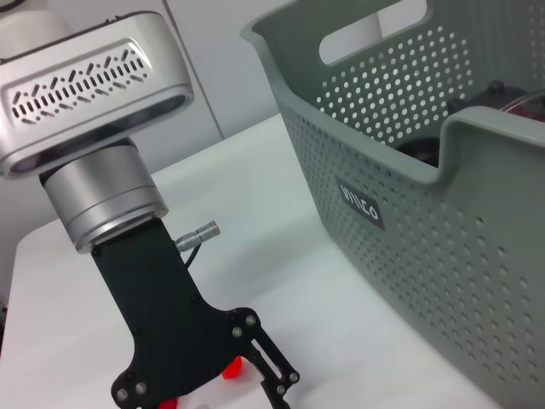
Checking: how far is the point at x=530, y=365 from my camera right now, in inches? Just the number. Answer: 9.3
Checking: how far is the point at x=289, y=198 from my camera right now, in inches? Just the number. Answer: 21.8
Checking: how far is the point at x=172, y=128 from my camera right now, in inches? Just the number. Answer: 29.1
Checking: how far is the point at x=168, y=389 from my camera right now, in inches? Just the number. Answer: 11.1
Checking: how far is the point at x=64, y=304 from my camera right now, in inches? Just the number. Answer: 20.9
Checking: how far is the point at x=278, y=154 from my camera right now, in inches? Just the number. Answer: 25.5
